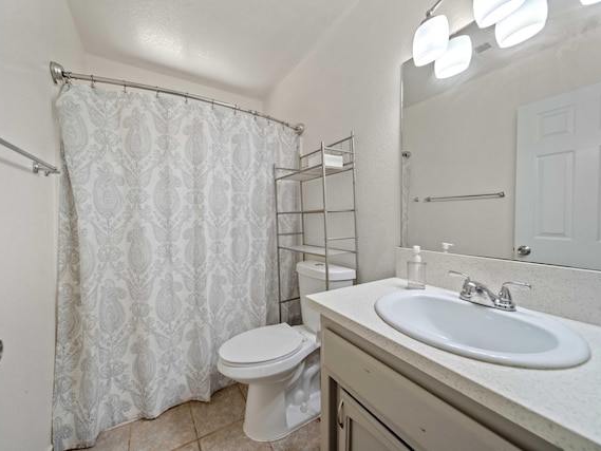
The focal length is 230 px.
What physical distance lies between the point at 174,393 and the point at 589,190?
6.62ft

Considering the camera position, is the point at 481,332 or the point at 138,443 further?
the point at 138,443

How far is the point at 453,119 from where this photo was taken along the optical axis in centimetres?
98

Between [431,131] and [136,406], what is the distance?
209 centimetres

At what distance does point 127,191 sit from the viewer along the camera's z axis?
1.26 m

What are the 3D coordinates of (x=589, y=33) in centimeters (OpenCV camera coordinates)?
(81, -54, 68)

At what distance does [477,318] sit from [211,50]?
6.91 feet

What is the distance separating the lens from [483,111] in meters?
0.89

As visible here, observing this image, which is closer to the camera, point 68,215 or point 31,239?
point 31,239

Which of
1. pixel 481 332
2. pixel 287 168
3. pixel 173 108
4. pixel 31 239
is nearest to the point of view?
pixel 481 332

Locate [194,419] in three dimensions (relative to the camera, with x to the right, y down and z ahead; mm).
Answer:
(-598, 1095, 1292)

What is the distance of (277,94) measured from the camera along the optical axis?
2090mm

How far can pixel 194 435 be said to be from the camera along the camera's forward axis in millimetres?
1191

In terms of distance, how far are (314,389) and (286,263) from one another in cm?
83

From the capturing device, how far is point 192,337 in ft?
4.67

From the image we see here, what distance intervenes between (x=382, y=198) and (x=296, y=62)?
132 centimetres

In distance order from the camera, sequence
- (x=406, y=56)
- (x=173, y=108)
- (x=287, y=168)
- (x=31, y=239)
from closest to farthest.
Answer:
(x=31, y=239)
(x=406, y=56)
(x=173, y=108)
(x=287, y=168)

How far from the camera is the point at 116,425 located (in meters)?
1.24

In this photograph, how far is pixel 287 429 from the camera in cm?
122

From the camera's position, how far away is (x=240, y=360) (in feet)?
3.60

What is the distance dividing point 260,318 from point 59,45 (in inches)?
76.3

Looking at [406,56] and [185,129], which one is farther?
[185,129]

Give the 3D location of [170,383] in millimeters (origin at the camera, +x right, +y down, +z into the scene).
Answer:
(-769, 934, 1345)
